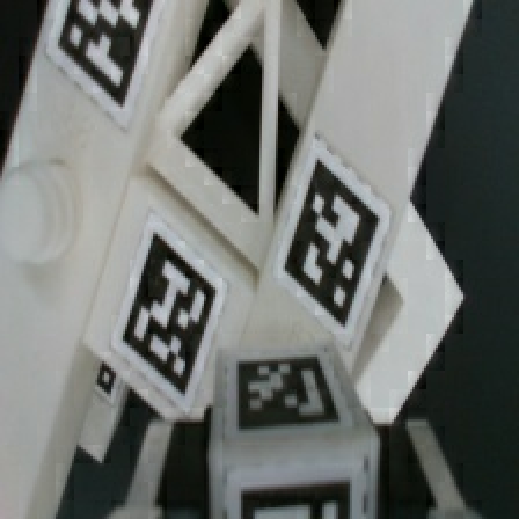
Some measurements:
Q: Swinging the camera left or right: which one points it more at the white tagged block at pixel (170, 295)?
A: Left.
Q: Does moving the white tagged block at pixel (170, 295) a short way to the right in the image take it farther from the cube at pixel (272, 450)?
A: No.
